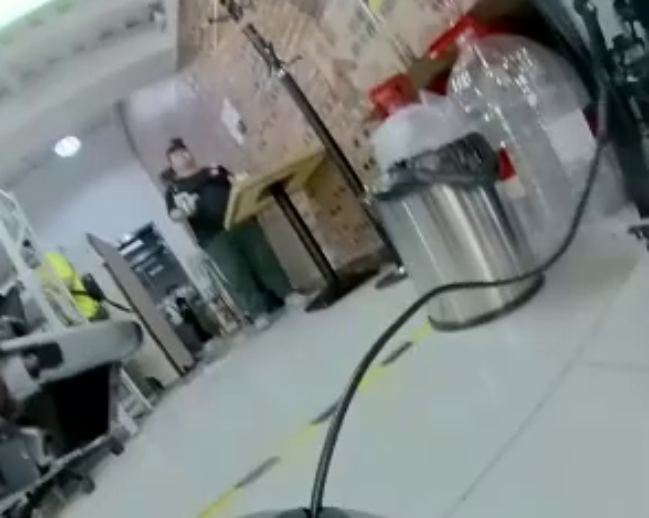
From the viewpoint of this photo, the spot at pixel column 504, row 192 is 54 cm away.
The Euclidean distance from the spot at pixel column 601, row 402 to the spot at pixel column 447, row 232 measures 33 cm.
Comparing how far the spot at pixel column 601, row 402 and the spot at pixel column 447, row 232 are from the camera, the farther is the spot at pixel column 447, row 232.
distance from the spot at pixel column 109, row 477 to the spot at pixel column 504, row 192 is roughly 153 cm
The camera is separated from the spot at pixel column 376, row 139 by 84 cm.
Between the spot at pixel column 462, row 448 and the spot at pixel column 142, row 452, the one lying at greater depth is the spot at pixel column 142, row 452.
